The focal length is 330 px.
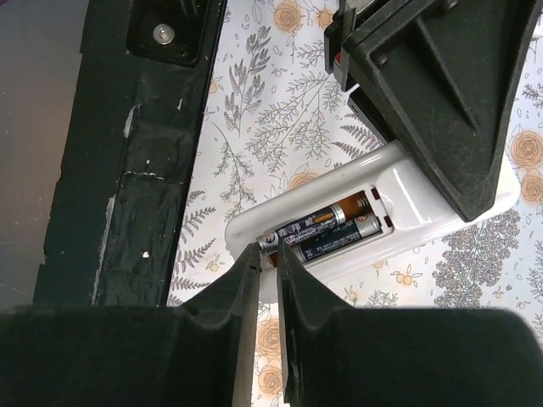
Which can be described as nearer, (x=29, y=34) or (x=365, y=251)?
(x=365, y=251)

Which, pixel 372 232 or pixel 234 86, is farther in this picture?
pixel 234 86

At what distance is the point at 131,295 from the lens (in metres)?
0.318

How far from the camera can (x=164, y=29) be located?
0.320m

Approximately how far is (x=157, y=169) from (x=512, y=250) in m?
0.370

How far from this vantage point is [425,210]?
0.145 meters

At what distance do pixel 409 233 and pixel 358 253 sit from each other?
0.024 meters

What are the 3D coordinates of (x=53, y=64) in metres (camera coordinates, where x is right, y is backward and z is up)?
(-0.209, -0.315, 0.136)

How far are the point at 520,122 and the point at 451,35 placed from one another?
0.969ft

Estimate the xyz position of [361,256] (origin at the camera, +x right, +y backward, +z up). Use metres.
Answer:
(0.042, -0.155, -0.023)

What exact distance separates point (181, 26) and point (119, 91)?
0.288 ft

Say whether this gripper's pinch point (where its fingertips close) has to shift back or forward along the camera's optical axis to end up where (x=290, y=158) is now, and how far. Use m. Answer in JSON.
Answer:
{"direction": "forward", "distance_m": 0.179}

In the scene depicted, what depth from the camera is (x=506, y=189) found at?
0.451 ft

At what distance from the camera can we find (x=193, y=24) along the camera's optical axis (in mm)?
322

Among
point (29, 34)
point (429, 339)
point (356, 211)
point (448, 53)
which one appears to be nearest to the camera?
point (429, 339)

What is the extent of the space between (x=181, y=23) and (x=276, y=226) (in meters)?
0.262

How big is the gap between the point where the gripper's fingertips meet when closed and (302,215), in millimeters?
23

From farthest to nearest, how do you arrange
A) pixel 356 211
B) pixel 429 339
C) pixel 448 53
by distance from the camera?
pixel 356 211, pixel 448 53, pixel 429 339

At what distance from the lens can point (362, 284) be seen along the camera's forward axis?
33.2 centimetres

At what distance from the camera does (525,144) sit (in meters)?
0.344

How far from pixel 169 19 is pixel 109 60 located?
70mm

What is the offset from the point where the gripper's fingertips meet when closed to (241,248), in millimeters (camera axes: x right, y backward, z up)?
(-14, -18, -2)

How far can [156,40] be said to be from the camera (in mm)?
320

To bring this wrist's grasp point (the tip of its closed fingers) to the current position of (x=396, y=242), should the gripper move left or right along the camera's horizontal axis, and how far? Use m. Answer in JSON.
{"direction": "right", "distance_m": 0.058}

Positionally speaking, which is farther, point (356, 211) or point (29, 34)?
point (29, 34)

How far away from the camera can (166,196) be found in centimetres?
32.2

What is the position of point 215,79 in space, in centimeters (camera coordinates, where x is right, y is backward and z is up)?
(-5.5, -32.4, 12.5)
